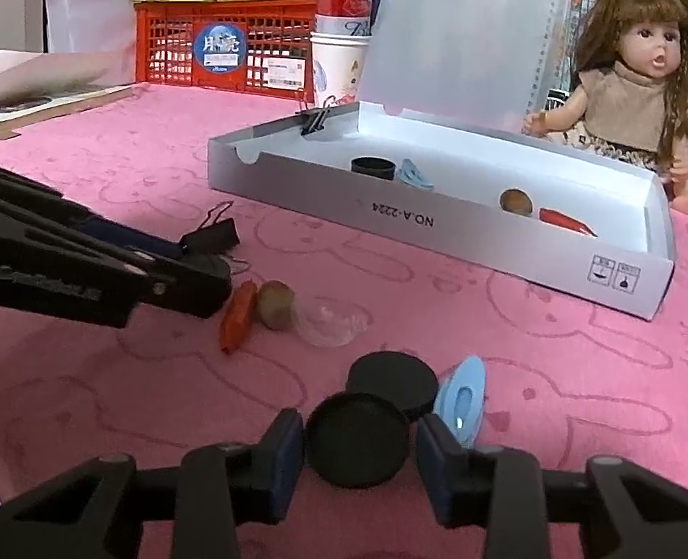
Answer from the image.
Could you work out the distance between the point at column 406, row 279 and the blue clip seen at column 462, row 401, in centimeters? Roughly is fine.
10 centimeters or so.
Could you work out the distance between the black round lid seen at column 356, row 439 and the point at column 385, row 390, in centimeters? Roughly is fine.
4 centimeters or so.
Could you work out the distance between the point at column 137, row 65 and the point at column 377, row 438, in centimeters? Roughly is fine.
87 centimeters or so.
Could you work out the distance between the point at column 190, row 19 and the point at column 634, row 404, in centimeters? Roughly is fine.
80 centimeters or so.
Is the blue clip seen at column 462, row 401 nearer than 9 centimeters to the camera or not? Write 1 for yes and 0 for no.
0
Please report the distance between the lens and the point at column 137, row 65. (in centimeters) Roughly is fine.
Close to 83 centimeters.
